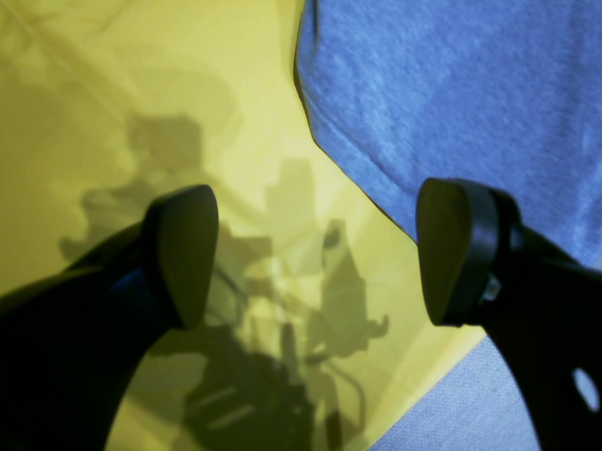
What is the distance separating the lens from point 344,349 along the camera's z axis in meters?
0.263

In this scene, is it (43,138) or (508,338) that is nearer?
(508,338)

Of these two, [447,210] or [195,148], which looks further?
[195,148]

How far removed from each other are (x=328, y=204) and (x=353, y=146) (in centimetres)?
4.4

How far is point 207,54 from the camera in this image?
229 millimetres

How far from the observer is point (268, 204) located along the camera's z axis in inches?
9.62

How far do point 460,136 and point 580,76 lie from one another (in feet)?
0.353

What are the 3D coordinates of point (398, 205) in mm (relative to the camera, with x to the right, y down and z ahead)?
(71, -15, 245)

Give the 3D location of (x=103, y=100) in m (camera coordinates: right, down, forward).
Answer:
(-0.127, -0.081, 0.230)

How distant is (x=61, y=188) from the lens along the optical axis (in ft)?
0.769

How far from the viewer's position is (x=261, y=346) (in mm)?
259

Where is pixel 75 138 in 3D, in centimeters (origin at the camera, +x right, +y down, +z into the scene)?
(-14.5, -5.6, 23.1)

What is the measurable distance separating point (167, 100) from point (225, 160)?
0.053 metres

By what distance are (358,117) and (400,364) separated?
192 millimetres

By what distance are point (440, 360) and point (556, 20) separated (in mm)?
271

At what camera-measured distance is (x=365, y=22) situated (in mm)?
225

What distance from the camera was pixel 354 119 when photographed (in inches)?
8.92

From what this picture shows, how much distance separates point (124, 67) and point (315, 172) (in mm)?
140

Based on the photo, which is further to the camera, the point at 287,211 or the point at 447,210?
the point at 287,211

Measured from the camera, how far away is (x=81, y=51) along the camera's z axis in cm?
22.5

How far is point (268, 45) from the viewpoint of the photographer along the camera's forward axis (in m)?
0.230
